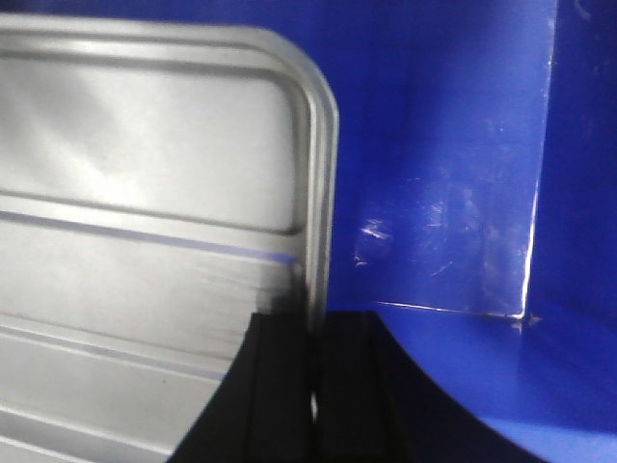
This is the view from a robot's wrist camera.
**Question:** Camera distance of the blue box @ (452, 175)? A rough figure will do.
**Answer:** 12 inches

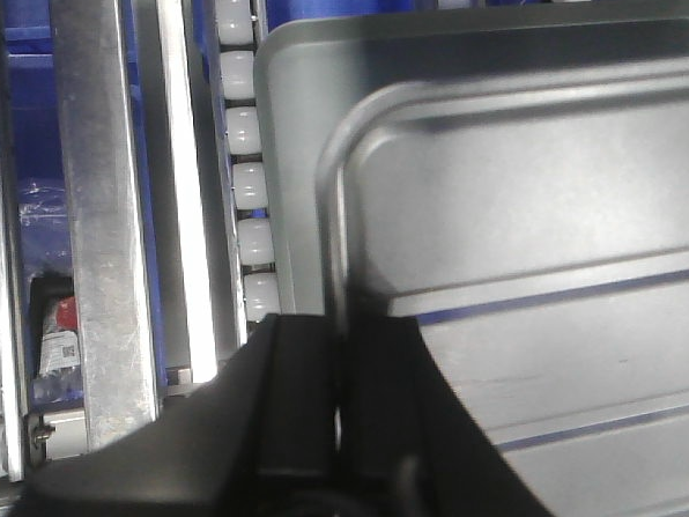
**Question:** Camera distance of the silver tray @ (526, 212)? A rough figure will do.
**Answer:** 5 inches

